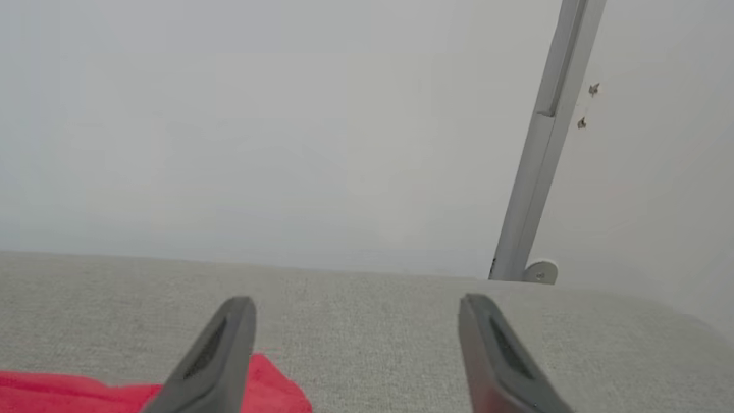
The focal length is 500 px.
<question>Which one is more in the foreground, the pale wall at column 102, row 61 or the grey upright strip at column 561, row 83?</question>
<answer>pale wall</answer>
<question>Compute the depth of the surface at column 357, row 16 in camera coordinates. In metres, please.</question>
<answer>0.481</answer>
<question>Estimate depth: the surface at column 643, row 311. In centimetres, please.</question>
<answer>42.0</answer>
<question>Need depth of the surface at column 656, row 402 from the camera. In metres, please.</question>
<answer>0.307</answer>
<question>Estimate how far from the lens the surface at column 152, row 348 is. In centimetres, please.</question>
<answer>29.2</answer>
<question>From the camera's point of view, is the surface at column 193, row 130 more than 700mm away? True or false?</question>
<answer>False</answer>
